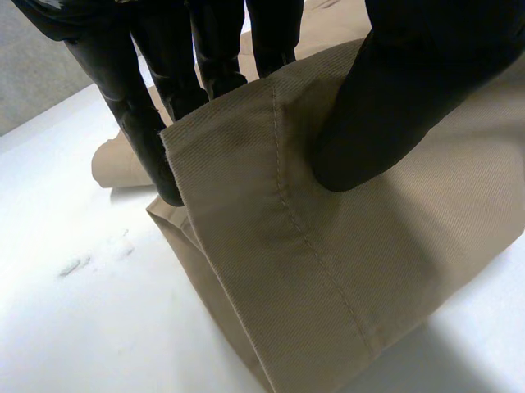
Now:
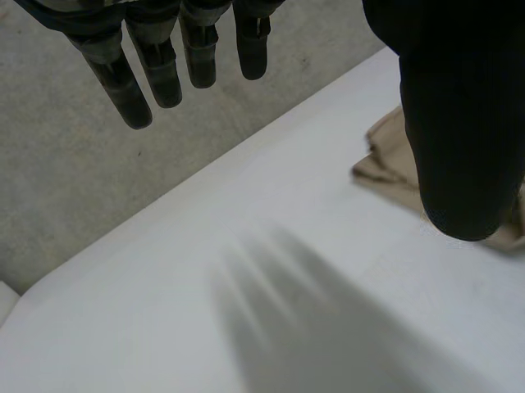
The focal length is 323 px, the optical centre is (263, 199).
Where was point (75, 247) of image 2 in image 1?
[28, 112]
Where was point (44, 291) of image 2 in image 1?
out of view
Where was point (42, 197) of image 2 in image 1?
out of view
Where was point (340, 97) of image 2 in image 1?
out of view
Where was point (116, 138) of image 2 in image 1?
out of view
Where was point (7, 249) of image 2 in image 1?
out of view
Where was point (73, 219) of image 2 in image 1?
[23, 81]
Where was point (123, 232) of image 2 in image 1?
[77, 100]
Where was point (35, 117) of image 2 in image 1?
out of view
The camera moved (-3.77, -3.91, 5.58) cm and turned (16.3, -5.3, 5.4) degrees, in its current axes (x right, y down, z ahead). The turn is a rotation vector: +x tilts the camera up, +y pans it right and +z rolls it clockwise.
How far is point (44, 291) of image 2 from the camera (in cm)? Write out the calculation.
In image 1: out of view, so can't triangulate
Depth ≈ 56.1 cm
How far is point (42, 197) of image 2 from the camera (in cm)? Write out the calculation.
In image 1: out of view, so can't triangulate
Depth ≈ 62.1 cm
